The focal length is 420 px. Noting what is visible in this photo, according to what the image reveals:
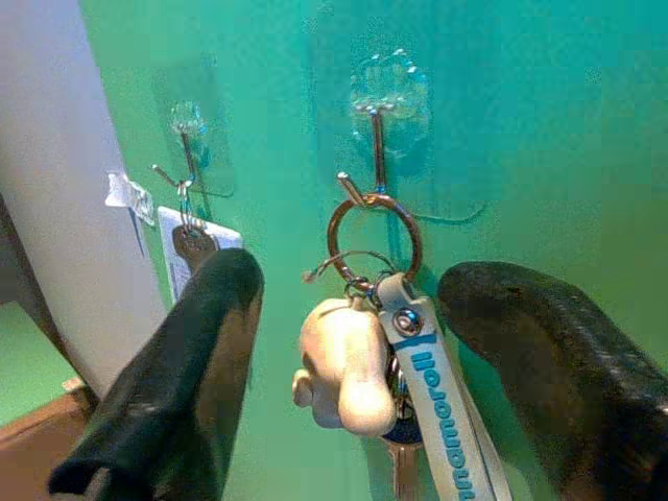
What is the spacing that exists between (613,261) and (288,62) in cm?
10.5

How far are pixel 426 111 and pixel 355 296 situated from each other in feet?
0.185

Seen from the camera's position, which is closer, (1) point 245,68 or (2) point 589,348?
(2) point 589,348

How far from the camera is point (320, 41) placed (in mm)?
120

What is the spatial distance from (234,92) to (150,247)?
15.1 centimetres

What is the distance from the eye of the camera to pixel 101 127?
27.2 cm

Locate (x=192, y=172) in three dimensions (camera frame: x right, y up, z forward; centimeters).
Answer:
(-6.4, 3.5, 19.5)

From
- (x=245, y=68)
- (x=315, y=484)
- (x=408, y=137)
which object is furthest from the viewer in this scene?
(x=315, y=484)

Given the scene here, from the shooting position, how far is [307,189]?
0.141 m

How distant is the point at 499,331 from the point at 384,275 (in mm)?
45

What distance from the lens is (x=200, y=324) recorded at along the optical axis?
6.9 centimetres

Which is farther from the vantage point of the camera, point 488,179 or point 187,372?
point 488,179

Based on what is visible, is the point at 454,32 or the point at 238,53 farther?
the point at 238,53

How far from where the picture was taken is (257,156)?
0.515 feet

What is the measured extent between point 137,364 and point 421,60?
91 mm

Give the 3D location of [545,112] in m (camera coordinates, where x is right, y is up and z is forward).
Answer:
(0.045, 0.028, 0.087)

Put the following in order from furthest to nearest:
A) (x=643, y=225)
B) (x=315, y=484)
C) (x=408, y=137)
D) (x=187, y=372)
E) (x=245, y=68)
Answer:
1. (x=315, y=484)
2. (x=245, y=68)
3. (x=408, y=137)
4. (x=643, y=225)
5. (x=187, y=372)

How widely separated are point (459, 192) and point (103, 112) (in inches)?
9.57

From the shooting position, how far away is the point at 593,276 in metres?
0.089

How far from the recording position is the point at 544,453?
0.072 metres

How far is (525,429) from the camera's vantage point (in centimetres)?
7.7

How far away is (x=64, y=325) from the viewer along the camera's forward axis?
2.434ft

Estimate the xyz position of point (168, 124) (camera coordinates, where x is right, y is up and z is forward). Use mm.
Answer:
(-76, 58, 198)
